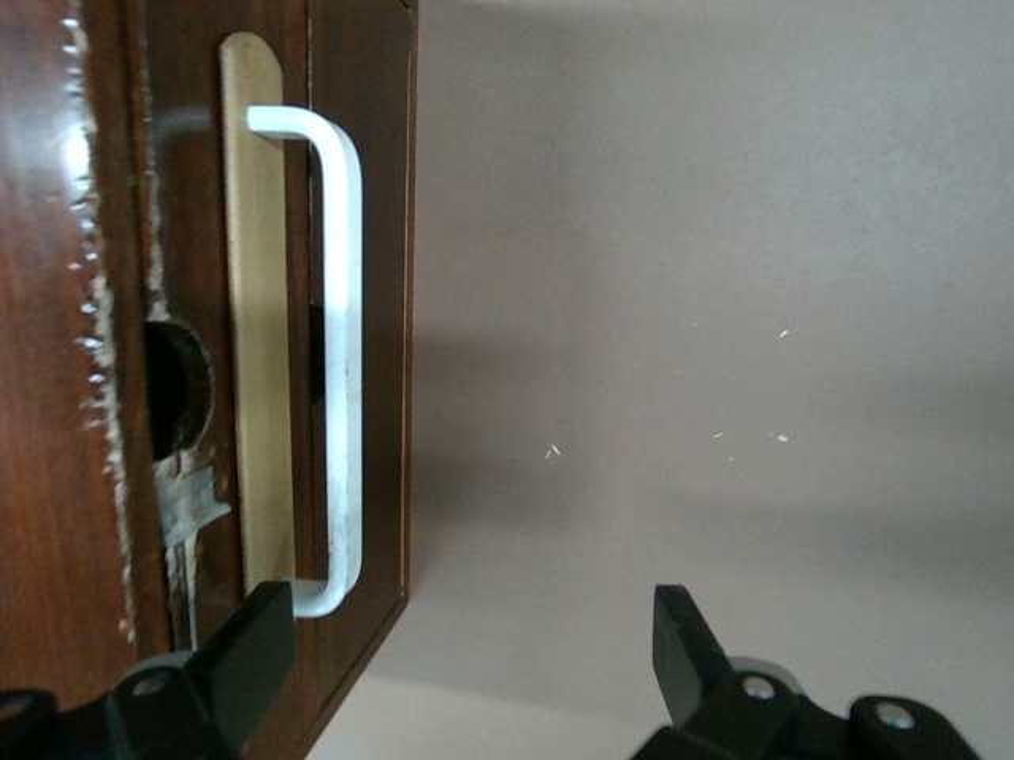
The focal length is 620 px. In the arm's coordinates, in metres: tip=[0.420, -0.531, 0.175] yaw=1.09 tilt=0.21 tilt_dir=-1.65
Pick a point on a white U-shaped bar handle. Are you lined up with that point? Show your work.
White U-shaped bar handle: pixel (314, 597)
Where the gripper would land: (558, 441)
Error right in the picture ~ -0.066 m
Error up in the picture ~ -0.019 m
Picture right, in the arm's axes = (cos(yaw), sin(yaw)) = (cos(1.09), sin(1.09)) = (0.462, 0.887)
Picture up, in the arm's axes = (-sin(yaw), cos(yaw)) = (-0.887, 0.462)
Move = error right * picture right + error up * picture up = -0.066 * (0.462, 0.887) + (-0.019) * (-0.887, 0.462) = (-0.014, -0.067) m
Target = tip + move = (0.420, -0.531) + (-0.014, -0.067) = (0.406, -0.598) m
Length of the move = sqrt((-0.014)**2 + (-0.067)**2) = 0.068 m
Lined up (within 0.02 m)? 0.068 >= 0.02, so no
